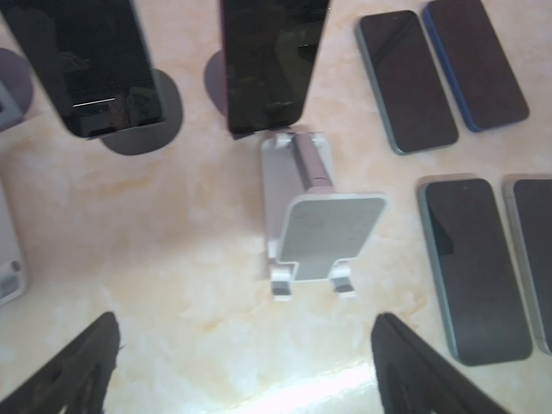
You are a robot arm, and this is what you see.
1. If I draw an arrow from the taller phone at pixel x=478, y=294 to the gripper, does it point left or right?
left
2. After flipping this image so left swaps with right, is the taller phone on the right or left?
left
